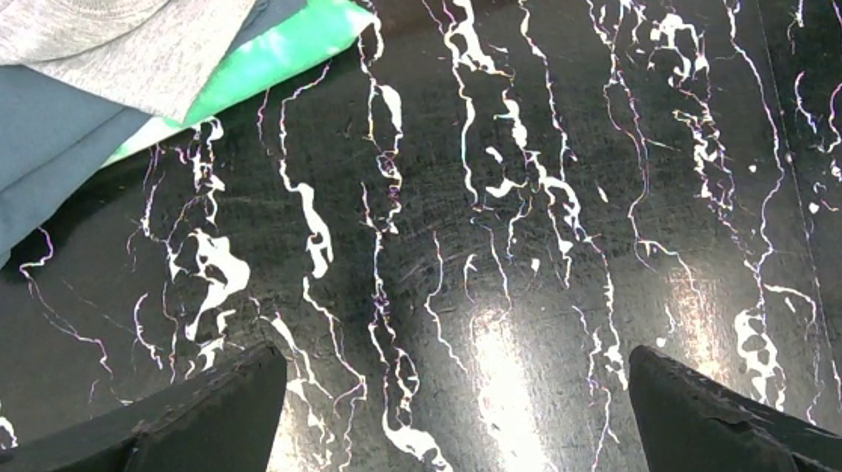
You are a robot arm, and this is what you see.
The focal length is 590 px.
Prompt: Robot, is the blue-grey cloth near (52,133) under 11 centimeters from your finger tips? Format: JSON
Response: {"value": false}

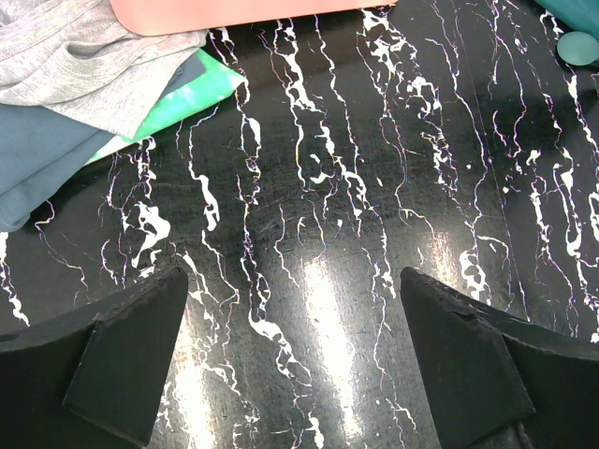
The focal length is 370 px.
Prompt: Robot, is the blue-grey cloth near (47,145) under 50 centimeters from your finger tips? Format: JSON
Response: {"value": true}

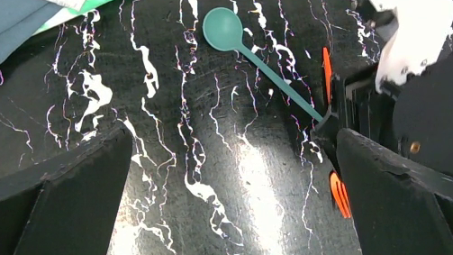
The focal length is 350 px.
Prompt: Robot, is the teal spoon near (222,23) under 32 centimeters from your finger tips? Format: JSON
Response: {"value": true}

